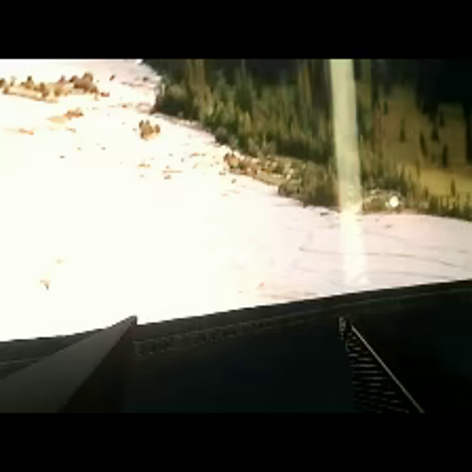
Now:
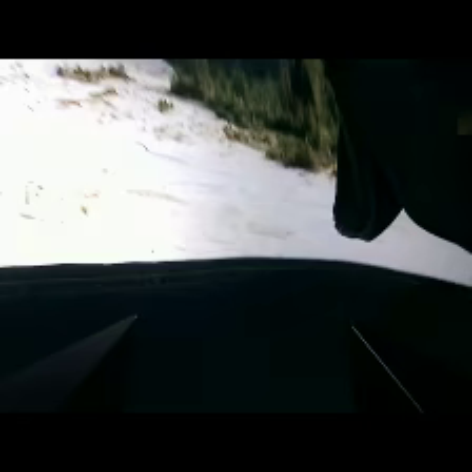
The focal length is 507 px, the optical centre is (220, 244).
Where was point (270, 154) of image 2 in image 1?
[285, 189]
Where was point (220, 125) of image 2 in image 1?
[221, 153]
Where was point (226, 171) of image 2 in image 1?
[227, 211]
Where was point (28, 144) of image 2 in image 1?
out of view
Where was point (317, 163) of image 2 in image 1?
[342, 198]
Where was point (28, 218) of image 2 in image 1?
out of view
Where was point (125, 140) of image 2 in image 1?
[95, 175]
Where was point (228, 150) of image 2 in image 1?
[231, 185]
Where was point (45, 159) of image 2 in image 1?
out of view
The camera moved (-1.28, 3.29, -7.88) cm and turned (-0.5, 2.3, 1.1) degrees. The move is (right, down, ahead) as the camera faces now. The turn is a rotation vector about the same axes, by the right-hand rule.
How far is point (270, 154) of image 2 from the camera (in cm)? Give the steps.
In image 1: (285, 189)
Lens distortion: small
With the camera's turn undone = (285, 189) rotated by (0.5, -2.3, -1.1) degrees = (263, 184)
Disparity in y = 184 − 154 = 30 px
Pixels from centre = 184 − 244 = -60 px
Depth = (focal length × move down − pixels from centre × move ahead) / disparity = (507 × 3.29 − (-60) × (-7.88)) / 30 = (1668.03 − 472.8) / 30 = 1195.23 / 30 = 39.8 cm
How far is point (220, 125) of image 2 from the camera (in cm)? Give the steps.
In image 1: (221, 153)
Lens distortion: small
With the camera's turn undone = (221, 153) rotated by (0.5, -2.3, -1.1) degrees = (199, 149)
Disparity in y = 149 − 125 = 24 px
Pixels from centre = 149 − 244 = -95 px
Depth = (focal length × move down − pixels from centre × move ahead) / disparity = (507 × 3.29 − (-95) × (-7.88)) / 24 = (1668.03 − 748.6) / 24 = 919.43 / 24 = 38.3 cm
